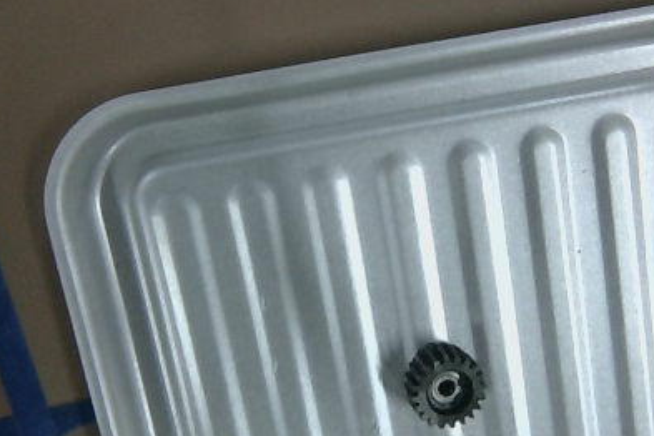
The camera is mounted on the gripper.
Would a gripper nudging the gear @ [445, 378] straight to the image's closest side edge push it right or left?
Right
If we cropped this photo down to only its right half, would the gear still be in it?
Yes
